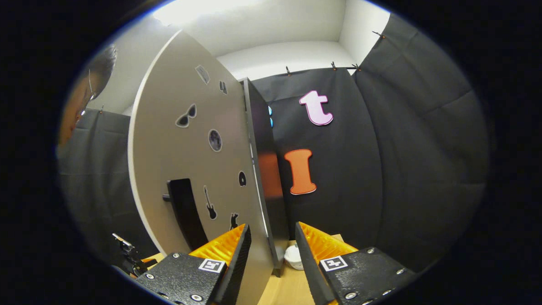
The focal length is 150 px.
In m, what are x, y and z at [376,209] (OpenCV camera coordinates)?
(0.673, 0.399, 0.676)

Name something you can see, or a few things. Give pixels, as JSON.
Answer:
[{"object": "tall open door", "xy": [192, 173]}]

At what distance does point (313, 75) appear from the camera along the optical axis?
2.792 feet

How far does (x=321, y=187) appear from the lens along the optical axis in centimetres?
75.4

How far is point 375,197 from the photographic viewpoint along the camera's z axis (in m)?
0.688

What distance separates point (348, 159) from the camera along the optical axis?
2.452 ft

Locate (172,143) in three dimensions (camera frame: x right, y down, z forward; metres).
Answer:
(-0.118, -0.014, 0.146)

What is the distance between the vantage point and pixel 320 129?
79.0 cm

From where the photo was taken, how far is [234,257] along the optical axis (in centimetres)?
7.0

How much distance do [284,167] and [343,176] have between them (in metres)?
0.347

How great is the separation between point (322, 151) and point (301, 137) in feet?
0.497

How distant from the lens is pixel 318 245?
0.278 feet

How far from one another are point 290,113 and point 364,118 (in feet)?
1.564

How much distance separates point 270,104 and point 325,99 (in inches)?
13.49

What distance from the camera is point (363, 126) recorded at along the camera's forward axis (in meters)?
0.752
